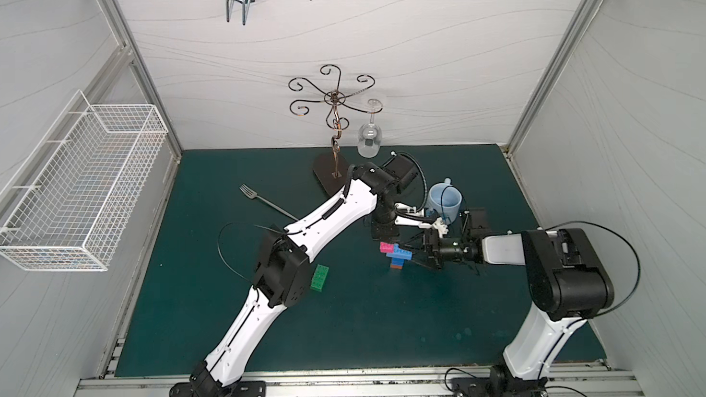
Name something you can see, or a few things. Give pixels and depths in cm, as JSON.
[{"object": "wine glass hanging", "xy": [370, 138], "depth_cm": 99.6}, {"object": "silver metal fork", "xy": [248, 192], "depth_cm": 113.3}, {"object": "copper stand pole", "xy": [335, 100], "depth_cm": 91.6}, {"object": "aluminium base rail", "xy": [581, 391], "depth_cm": 68.1}, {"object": "white wire basket", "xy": [71, 200], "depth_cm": 69.9}]
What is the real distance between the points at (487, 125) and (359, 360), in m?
0.84
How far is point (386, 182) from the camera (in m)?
0.67
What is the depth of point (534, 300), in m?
0.55
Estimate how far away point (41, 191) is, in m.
0.64
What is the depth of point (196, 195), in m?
1.12
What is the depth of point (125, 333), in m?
0.85
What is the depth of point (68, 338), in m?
0.74
